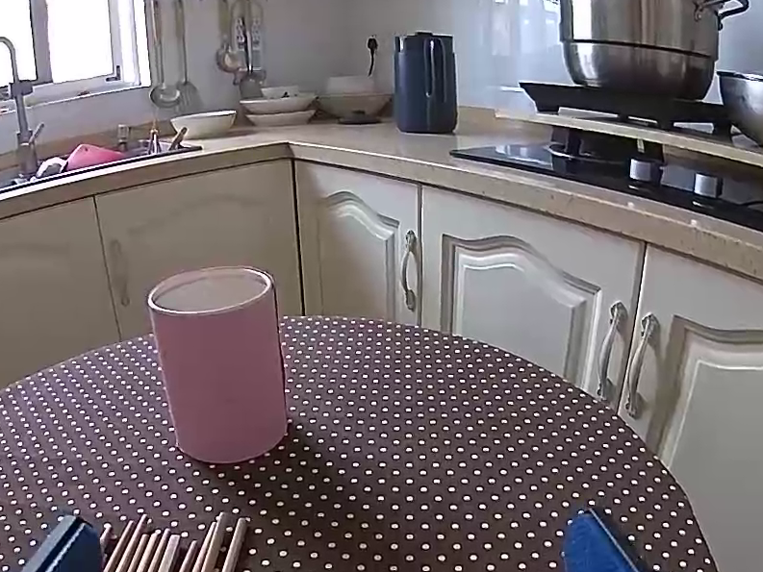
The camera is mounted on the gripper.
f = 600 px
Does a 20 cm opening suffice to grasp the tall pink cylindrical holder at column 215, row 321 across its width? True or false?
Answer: True
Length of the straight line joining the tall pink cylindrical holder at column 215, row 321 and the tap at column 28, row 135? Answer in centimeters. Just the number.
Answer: 127.5
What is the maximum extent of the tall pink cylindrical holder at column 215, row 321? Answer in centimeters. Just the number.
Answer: 13.7
